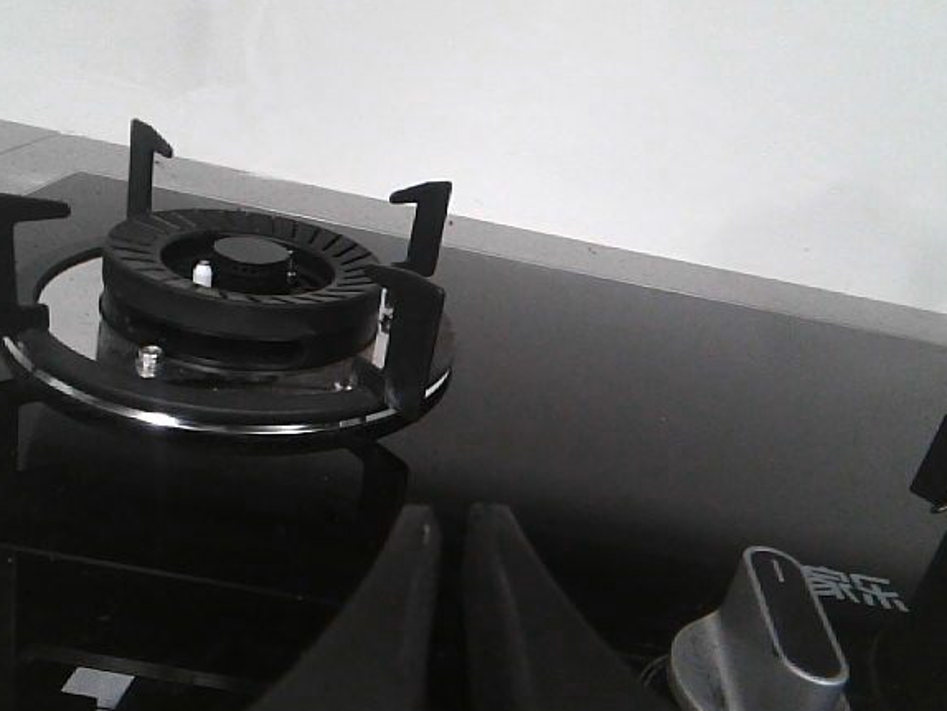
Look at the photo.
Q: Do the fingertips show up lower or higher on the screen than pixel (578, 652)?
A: higher
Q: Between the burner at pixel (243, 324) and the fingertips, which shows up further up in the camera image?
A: the burner at pixel (243, 324)
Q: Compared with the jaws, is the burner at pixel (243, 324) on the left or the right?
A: left
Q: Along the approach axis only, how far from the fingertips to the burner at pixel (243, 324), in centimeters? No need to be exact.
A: around 17 cm
